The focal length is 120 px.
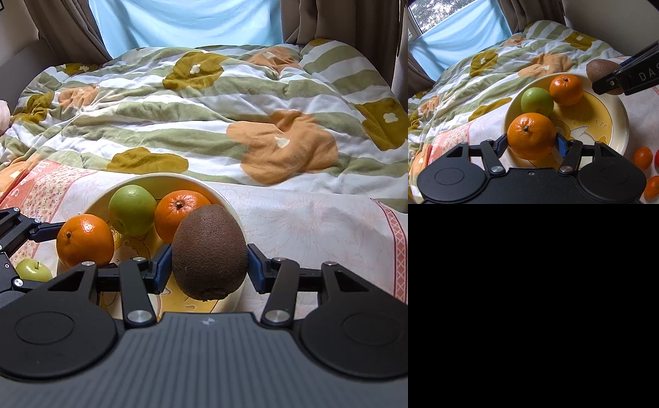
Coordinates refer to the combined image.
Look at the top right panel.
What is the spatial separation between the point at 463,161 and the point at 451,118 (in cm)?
69.2

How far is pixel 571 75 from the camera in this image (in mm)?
191

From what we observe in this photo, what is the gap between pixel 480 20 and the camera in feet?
2.962

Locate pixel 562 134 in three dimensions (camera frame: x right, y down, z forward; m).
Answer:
(0.049, 0.040, 0.180)

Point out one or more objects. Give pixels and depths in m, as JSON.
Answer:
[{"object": "orange tangerine", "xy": [566, 89], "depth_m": 0.176}, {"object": "cream-rimmed round plate", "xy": [625, 113], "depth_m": 0.136}, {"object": "green apple", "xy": [537, 101], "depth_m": 0.175}]

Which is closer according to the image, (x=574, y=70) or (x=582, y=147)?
(x=582, y=147)

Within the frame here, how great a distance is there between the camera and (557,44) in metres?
0.623

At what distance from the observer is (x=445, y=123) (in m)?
0.581

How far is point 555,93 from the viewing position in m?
0.186

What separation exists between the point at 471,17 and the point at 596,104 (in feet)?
4.548

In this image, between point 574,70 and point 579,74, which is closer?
point 579,74

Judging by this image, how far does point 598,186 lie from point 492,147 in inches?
3.70

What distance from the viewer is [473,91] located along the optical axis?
2.052 ft

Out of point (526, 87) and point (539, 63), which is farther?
point (539, 63)

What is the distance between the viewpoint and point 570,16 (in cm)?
87.9

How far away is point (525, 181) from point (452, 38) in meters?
1.470

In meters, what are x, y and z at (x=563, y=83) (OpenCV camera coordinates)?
(0.050, -0.040, 0.179)

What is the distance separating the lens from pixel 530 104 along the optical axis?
0.175 metres
